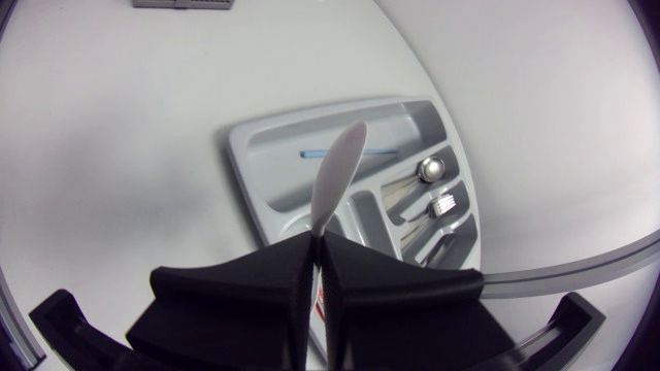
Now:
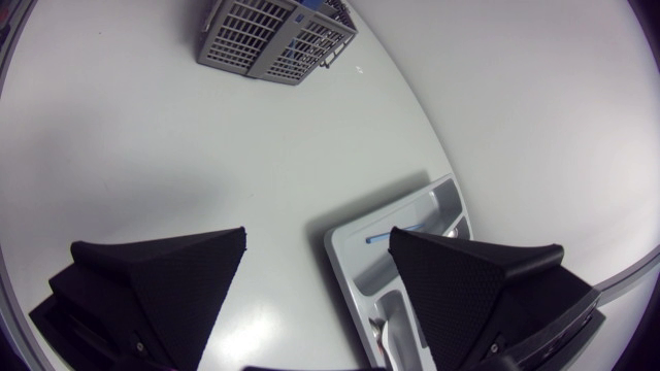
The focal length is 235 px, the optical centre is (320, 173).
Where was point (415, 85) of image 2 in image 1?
[394, 16]
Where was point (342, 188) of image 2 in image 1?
[271, 96]
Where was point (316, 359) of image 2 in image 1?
hidden
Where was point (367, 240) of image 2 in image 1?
[302, 154]
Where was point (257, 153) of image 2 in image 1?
[173, 66]
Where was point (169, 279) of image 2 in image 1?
on the gripper
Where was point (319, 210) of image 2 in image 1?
[235, 116]
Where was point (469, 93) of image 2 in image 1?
[454, 20]
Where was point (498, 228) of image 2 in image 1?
[501, 172]
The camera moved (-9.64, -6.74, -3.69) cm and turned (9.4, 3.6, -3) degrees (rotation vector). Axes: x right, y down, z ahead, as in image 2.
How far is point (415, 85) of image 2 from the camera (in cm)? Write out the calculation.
In image 1: (394, 16)
Lens distortion: too large to triangulate
Estimated depth ≈ 64.6 cm
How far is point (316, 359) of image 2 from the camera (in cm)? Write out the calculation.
In image 1: hidden, so can't triangulate
Estimated depth ≈ 18.5 cm
